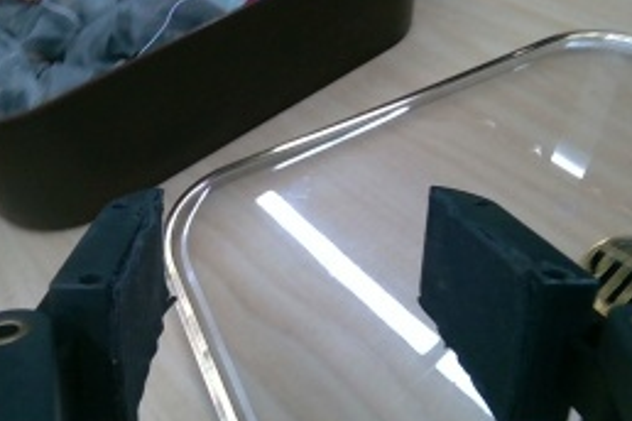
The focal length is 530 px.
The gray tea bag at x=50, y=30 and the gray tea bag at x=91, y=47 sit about 23mm from each other.
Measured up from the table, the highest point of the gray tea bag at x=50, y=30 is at 61mm.
